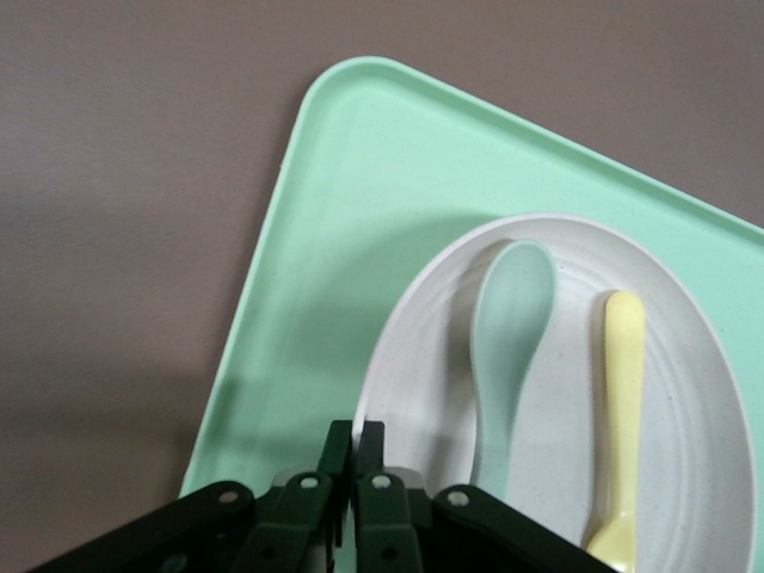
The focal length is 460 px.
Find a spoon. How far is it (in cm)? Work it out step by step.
Pixel: (516, 297)
Endpoints: (471, 471), (531, 240)
Size in the image = sqrt((531 - 471)^2 + (471 - 240)^2) = 239 px
Real size: about 10.4 cm
Distance = focal length * real size / size in the image = 460 * 10.4 / 239 = 20.0 cm
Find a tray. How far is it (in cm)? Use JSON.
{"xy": [401, 161], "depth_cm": 21.4}
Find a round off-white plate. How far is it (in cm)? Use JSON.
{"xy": [696, 466], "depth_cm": 22.2}
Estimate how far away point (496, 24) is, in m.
0.225
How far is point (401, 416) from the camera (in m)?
0.191
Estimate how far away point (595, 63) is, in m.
0.241
